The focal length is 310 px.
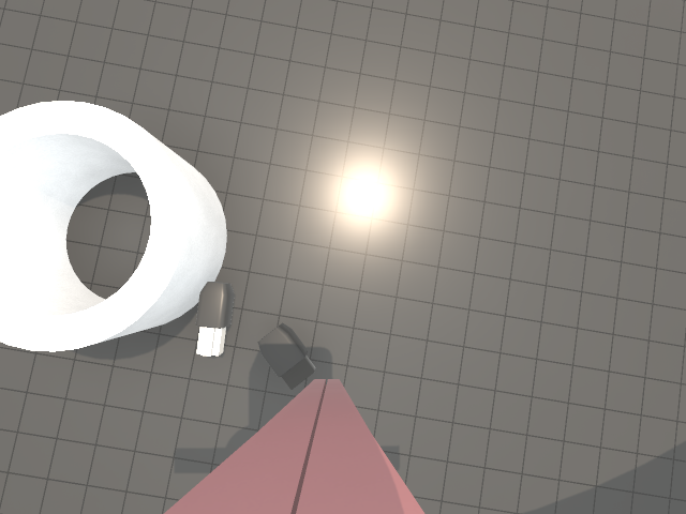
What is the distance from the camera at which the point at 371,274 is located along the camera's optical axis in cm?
17.6

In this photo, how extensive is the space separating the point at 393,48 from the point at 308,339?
181 millimetres

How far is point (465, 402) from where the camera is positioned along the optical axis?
0.567ft

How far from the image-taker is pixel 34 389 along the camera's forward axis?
168mm

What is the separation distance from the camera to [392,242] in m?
0.178

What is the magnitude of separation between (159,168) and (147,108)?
0.080 m

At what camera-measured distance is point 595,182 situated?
183 mm

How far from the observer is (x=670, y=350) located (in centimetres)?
17.8

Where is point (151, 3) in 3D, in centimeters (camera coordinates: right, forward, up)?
(-11.5, 18.3, 15.2)

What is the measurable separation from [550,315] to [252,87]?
0.220 meters

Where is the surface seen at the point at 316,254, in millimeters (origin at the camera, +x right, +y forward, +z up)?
(-15, 176, 2)

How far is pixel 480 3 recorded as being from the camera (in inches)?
7.41

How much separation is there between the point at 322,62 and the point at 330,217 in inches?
3.72

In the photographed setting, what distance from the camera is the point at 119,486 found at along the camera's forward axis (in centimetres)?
16.6
